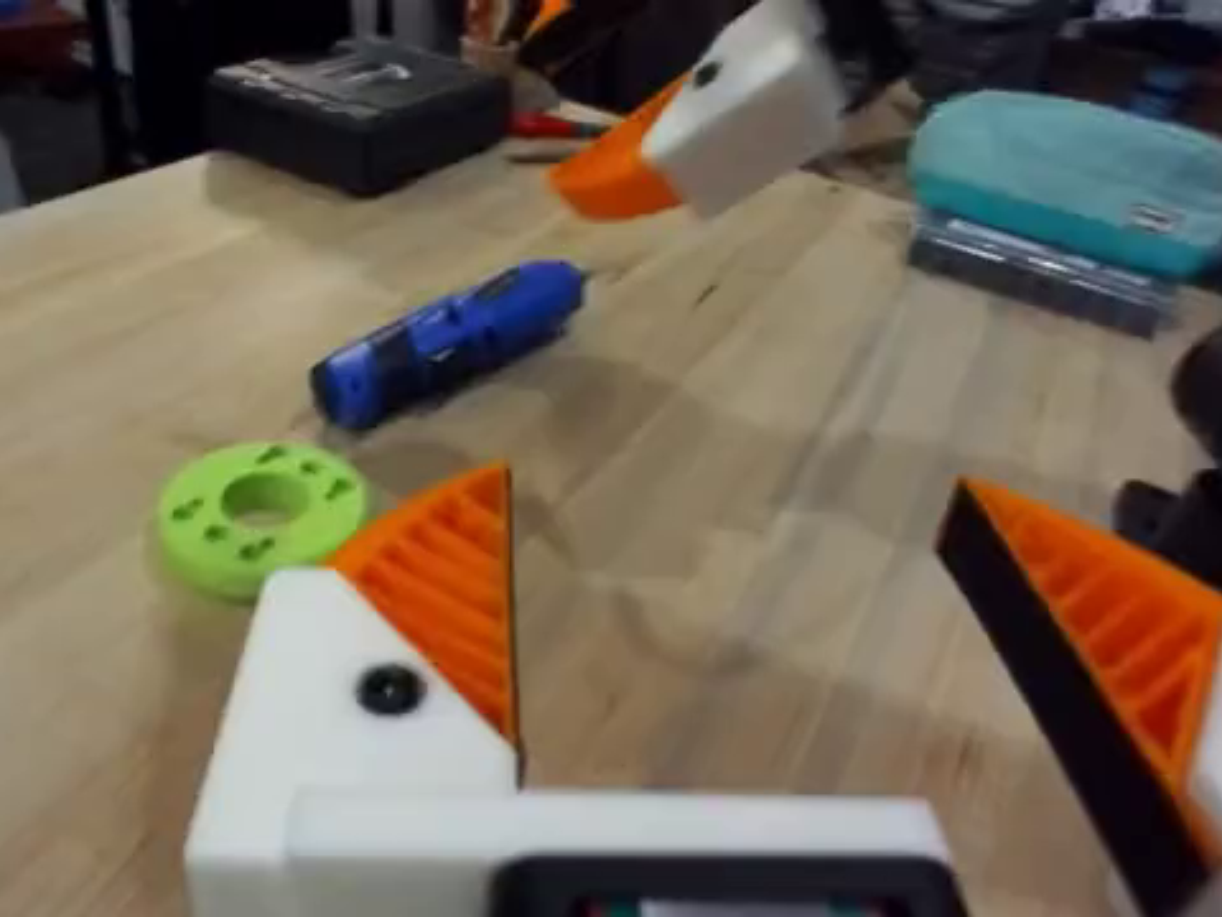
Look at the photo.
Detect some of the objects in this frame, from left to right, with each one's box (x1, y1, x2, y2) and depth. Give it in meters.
- green plastic ring: [155, 443, 369, 599], 0.386 m
- black plastic case: [206, 38, 509, 196], 0.697 m
- blue electric screwdriver: [311, 260, 586, 430], 0.500 m

